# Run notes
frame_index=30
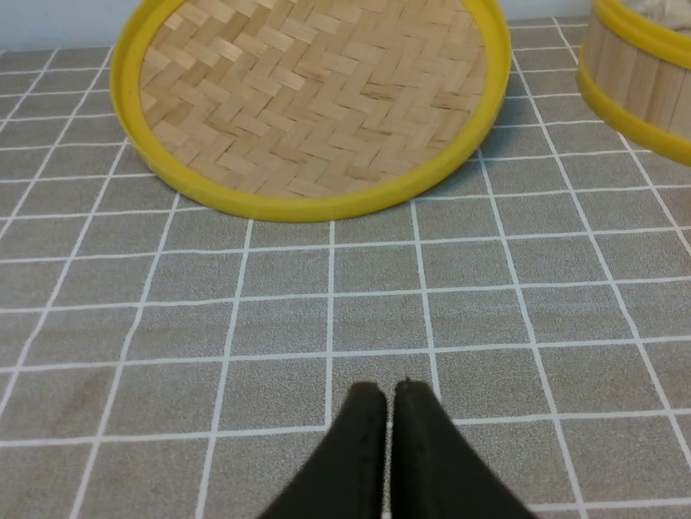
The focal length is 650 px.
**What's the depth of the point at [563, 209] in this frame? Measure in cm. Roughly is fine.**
around 37 centimeters

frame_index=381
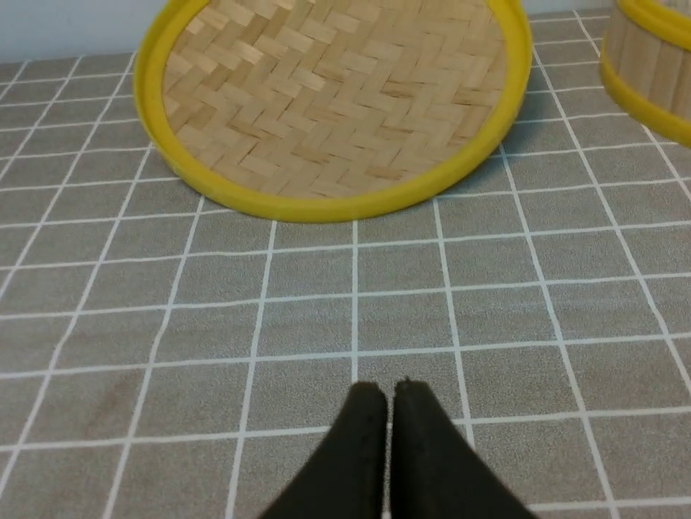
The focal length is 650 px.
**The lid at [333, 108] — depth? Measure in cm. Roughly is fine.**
around 44 centimeters

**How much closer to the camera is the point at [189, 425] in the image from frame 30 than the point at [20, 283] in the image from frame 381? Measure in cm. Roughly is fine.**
8 centimeters

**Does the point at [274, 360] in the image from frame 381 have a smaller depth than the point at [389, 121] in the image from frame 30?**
yes

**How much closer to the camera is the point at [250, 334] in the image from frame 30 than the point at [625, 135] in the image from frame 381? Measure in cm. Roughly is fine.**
10 centimeters

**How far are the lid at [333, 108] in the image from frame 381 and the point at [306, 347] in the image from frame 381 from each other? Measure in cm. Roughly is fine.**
around 20 centimeters

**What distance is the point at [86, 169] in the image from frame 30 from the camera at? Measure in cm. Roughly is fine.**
around 43 centimeters

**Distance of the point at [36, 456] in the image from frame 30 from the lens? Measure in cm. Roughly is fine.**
around 27 centimeters

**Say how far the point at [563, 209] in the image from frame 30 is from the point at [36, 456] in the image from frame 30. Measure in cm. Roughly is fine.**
around 29 centimeters

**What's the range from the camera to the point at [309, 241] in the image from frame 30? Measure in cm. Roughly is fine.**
around 36 centimeters

